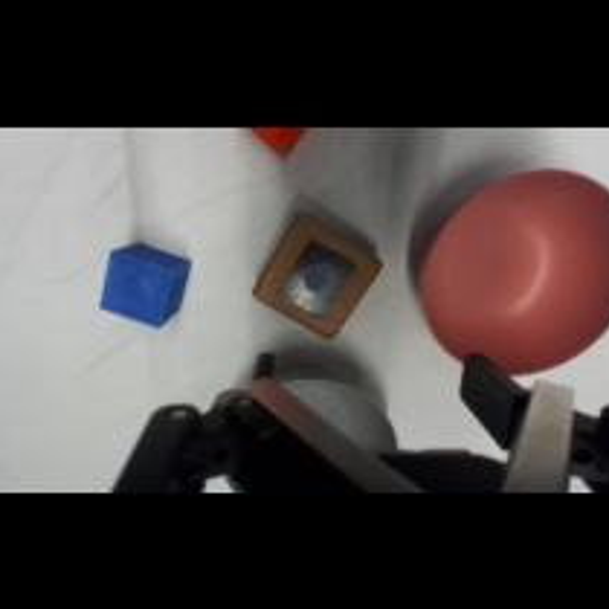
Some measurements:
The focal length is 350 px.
Q: Length of the straight line joining the pink bowl located at (526, 271) and point (143, 340)? Roughly is fine.
A: My estimate is 395 mm.
Q: So how far away from us is the pink bowl located at (526, 271) in this picture? Roughly is fine.
A: The pink bowl located at (526, 271) sits about 345 mm away.
Q: how far apart point (10, 349) and the blue cube located at (146, 285)
Roughly is fine.
A: The distance is about 205 mm.
